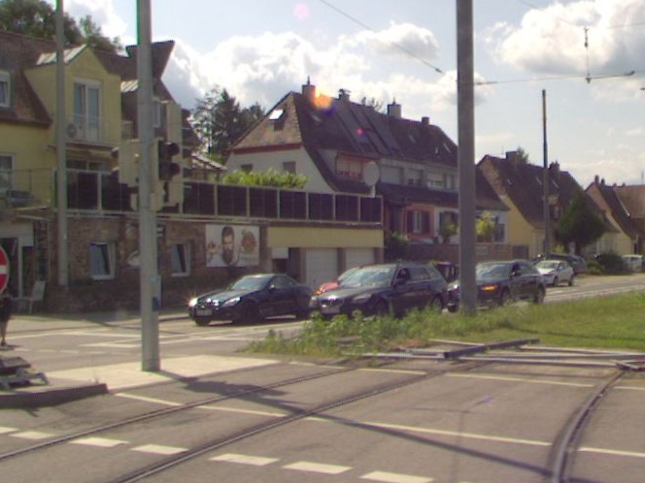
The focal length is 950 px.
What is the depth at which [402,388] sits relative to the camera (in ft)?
38.0

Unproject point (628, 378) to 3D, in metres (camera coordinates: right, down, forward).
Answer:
(4.08, 1.76, 12.31)

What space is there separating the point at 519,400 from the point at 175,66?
22.4 ft

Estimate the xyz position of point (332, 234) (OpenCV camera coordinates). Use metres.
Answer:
(0.54, -0.30, 41.56)

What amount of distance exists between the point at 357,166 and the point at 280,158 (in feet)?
14.7

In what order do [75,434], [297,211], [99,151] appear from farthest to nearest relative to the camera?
[297,211], [99,151], [75,434]

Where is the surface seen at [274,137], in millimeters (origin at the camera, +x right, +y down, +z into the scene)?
(-2609, -5697, 54680)

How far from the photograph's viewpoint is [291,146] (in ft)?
176

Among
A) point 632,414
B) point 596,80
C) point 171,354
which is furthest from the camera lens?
point 596,80

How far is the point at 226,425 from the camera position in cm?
900

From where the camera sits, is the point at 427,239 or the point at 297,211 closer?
the point at 297,211

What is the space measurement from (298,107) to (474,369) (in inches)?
1693

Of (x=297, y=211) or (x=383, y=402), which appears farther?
(x=297, y=211)

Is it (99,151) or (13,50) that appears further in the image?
(13,50)

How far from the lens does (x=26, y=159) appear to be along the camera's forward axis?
117 feet

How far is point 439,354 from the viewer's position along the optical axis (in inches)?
607

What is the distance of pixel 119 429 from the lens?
8.82 meters

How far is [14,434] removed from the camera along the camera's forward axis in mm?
8644

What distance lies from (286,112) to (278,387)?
146 ft

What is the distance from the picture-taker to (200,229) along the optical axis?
115 ft

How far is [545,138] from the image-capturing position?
201 ft

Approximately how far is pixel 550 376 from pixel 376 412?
3.82m

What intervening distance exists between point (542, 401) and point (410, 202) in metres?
48.2
